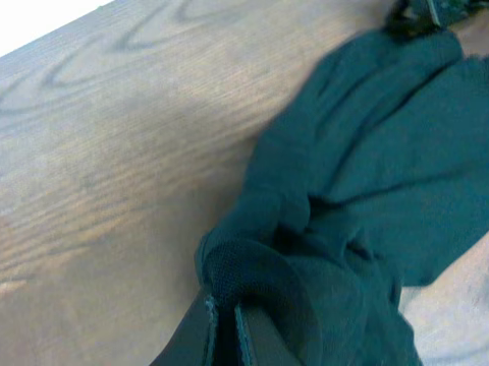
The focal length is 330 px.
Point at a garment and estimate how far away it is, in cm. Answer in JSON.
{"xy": [402, 151], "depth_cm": 33.3}
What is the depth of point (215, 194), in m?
0.35
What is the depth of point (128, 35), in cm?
45.8
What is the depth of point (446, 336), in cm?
27.3
